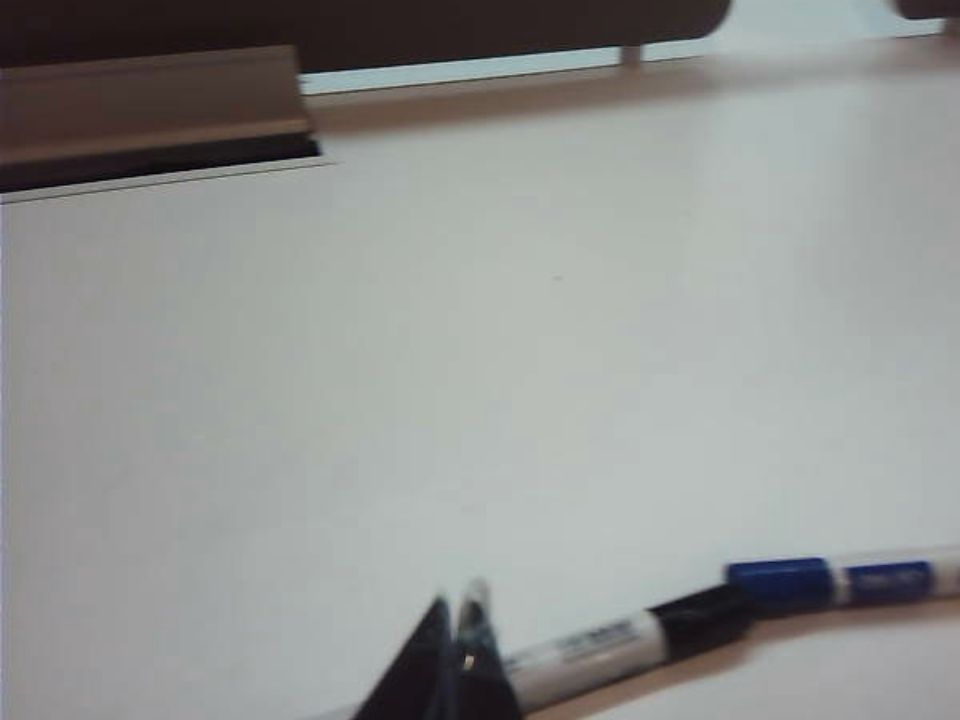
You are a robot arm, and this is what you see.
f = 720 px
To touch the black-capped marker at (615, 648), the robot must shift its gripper 3.4 centimeters right, 10.1 centimeters down and 7.6 centimeters forward.
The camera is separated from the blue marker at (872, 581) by 22.8 centimeters.
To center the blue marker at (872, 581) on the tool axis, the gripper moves 11.7 centimeters right and 9.8 centimeters down.
